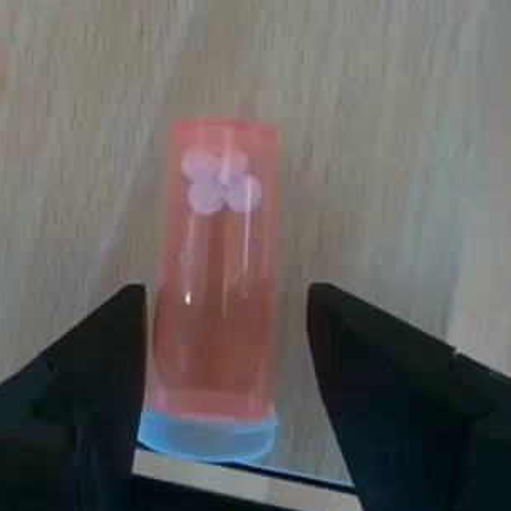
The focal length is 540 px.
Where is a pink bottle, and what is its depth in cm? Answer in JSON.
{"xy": [215, 267], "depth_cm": 10.7}
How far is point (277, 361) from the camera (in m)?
0.11
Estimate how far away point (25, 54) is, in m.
0.12
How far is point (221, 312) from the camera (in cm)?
10.6
